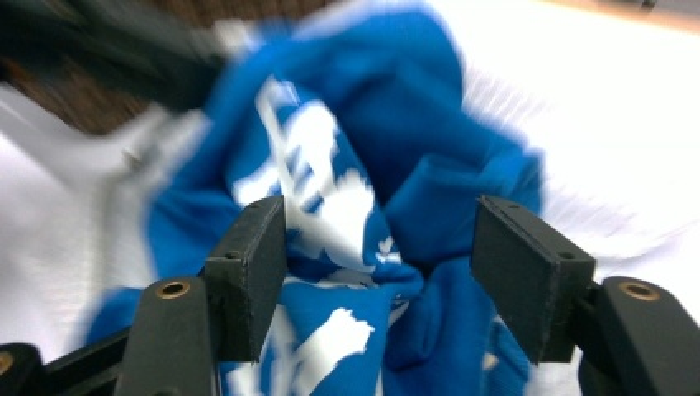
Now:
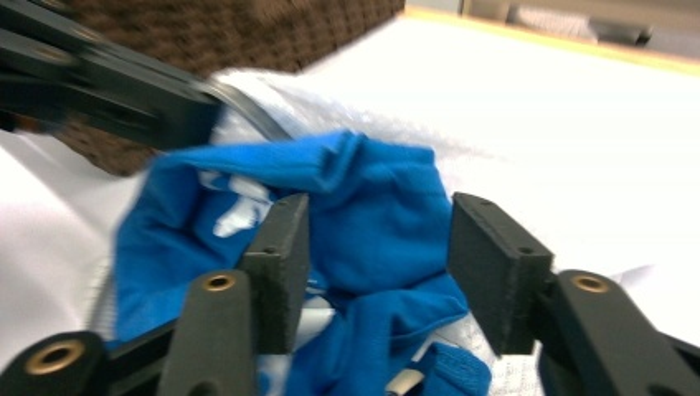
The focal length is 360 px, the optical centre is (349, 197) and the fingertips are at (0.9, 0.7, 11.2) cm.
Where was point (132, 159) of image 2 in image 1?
[109, 117]
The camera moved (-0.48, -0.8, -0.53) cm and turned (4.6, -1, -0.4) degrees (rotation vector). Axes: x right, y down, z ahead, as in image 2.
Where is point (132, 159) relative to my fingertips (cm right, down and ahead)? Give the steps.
Same point in image 1: (109, 117)
Lens distortion: small
Corrected for the turn = (109, 117) rotated by (-4.6, 1, 0.4) degrees = (122, 146)
Parallax in y = 146 − 159 = -13 px
Pixels from centre = 146 − 197 = -51 px
Depth = (focal length × move down − pixels from centre × move ahead) ÷ parallax = (360 × (-0.8) − (-51) × (-0.53)) ÷ (-13) = (-288 − 27.03) ÷ (-13) = -315.03 ÷ (-13) = 24.2 cm
Right of the camera = (x − centre x) × depth ÷ focal length = (132 − 349) × 24.2 ÷ 360 = -14.6 cm
Down from the camera = (y − centre y) × depth ÷ focal length = (159 − 197) × 24.2 ÷ 360 = -2.6 cm
Offset = (right, down, depth) − fingertips = (-14.6, -2.6, 24.2) − (0.9, 0.7, 11.2) = (-15.5, -3.3, 13.0) cm
Between the fingers? no
